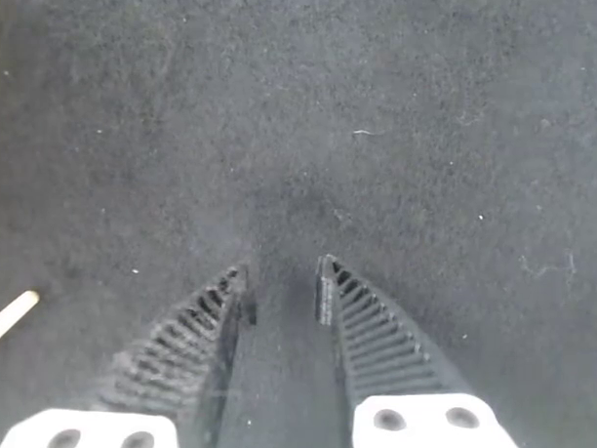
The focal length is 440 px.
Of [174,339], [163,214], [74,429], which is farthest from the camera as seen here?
[163,214]

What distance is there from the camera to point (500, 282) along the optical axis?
14.7 centimetres

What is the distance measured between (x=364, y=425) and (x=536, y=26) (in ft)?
0.447

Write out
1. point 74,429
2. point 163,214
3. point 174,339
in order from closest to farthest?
1. point 74,429
2. point 174,339
3. point 163,214

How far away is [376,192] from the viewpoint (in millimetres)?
142

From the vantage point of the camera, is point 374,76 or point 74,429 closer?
point 74,429

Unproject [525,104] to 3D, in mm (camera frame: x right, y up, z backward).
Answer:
(74, 39, -146)

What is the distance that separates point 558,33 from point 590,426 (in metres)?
0.132

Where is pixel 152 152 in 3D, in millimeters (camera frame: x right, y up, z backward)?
(-44, 22, -134)

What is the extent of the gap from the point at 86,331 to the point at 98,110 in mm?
66

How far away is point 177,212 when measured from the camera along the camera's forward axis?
13.5cm

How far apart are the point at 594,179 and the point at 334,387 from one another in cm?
11.0

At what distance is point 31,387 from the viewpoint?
133 mm

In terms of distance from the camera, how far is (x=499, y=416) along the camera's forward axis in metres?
0.148

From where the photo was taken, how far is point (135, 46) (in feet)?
0.435

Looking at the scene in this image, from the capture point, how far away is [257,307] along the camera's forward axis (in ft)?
0.446

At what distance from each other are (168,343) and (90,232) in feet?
0.193

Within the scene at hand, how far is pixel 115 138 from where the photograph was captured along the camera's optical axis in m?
0.133

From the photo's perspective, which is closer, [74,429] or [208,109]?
[74,429]

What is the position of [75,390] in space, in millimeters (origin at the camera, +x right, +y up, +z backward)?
(-67, -50, -134)

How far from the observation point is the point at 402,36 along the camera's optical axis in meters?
0.141

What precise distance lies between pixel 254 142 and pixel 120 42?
0.163 feet

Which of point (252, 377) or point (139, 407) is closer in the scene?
point (139, 407)
